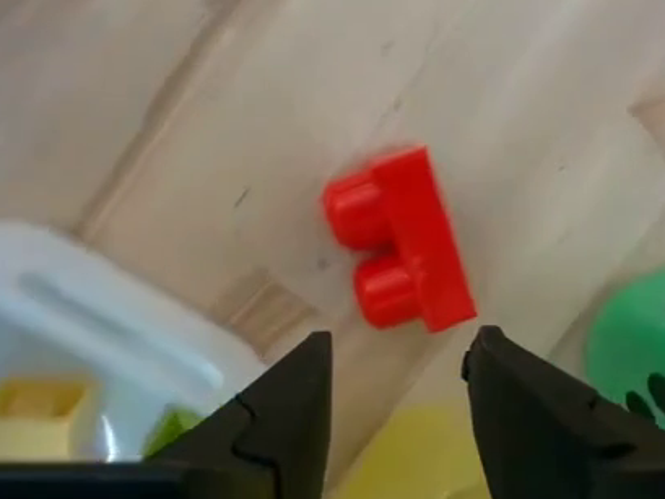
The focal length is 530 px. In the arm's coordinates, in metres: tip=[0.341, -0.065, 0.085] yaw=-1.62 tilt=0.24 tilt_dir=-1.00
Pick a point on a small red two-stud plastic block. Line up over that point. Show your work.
Small red two-stud plastic block: at (384, 207)
Going straight down, the gripper lands at: (328, 255)
Offset right in the picture ≈ 0.015 m
Offset up in the picture ≈ 0.021 m
Picture right, in the arm's axes = (cos(yaw), sin(yaw)) = (cos(-1.62), sin(-1.62)) = (-0.049, -0.999)
Picture up, in the arm's axes = (-sin(yaw), cos(yaw)) = (0.999, -0.049)
Move = offset right × picture right + offset up × picture up = 0.015 × (-0.049, -0.999) + 0.021 × (0.999, -0.049) = (0.020, -0.016) m
New position = tip + move = (0.341, -0.065) + (0.020, -0.016) = (0.361, -0.081) m
Distance to move = √(0.020² + (-0.016)²) = 0.026 m
Lined up already (within 0.02 m)? 0.026 ≥ 0.02, so no
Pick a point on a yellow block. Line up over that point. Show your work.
Yellow block: at (413, 498)
Going straight down, the gripper lands at: (328, 255)
Offset right in the picture ≈ 0.018 m
Offset up in the picture ≈ -0.069 m
Picture right, in the arm's axes = (cos(yaw), sin(yaw)) = (cos(-1.62), sin(-1.62)) = (-0.049, -0.999)
Picture up, in the arm's axes = (-sin(yaw), cos(yaw)) = (0.999, -0.049)
Move = offset right × picture right + offset up × picture up = 0.018 × (-0.049, -0.999) + (-0.069) × (0.999, -0.049) = (-0.070, -0.015) m
New position = tip + move = (0.341, -0.065) + (-0.070, -0.015) = (0.271, -0.080) m
Distance to move = √((-0.070)² + (-0.015)²) = 0.072 m
Lined up already (within 0.02 m)? 0.072 ≥ 0.02, so no
